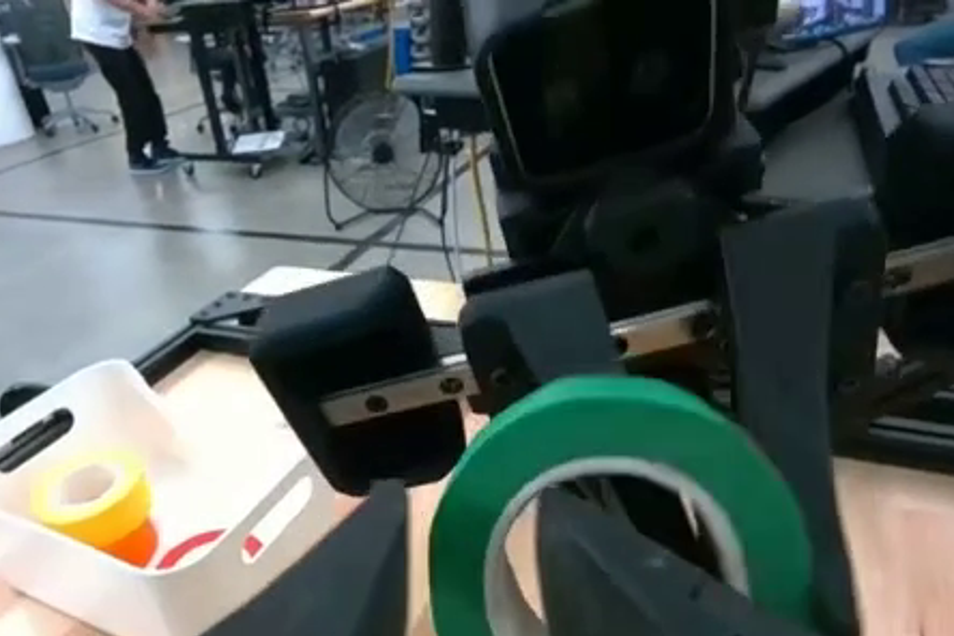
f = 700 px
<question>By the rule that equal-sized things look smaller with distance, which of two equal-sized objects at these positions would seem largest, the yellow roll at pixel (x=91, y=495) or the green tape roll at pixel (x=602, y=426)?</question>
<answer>The green tape roll</answer>
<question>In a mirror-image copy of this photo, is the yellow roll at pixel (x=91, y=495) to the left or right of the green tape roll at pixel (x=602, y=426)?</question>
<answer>Right</answer>
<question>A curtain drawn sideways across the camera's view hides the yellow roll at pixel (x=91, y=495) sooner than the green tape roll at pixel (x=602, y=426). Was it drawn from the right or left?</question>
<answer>Left</answer>
